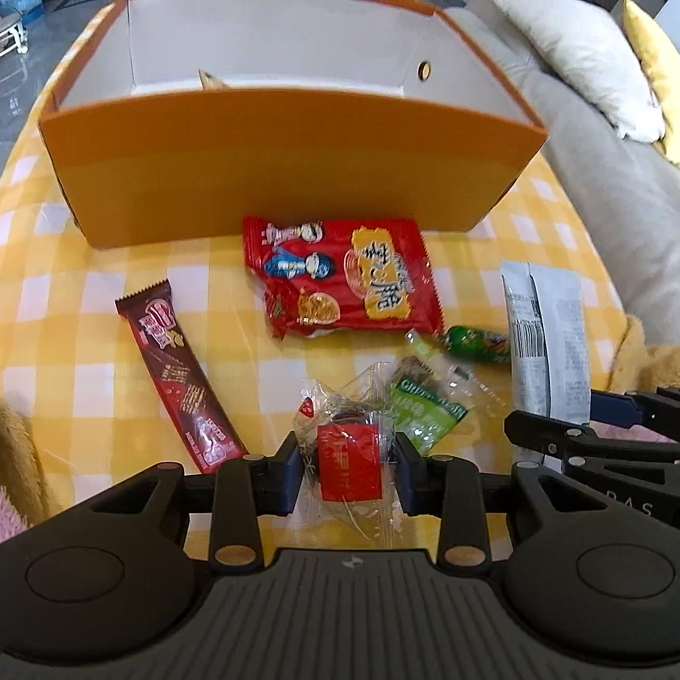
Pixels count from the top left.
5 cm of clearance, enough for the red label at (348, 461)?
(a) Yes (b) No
a
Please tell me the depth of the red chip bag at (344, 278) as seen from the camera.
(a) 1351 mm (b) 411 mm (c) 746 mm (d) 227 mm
d
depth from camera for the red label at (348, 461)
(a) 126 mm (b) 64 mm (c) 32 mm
a
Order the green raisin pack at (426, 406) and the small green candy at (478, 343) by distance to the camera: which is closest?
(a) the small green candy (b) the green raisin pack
b
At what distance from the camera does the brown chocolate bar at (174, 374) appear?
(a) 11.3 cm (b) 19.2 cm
b
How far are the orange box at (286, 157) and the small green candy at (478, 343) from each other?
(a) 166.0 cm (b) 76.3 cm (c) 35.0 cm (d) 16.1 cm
d
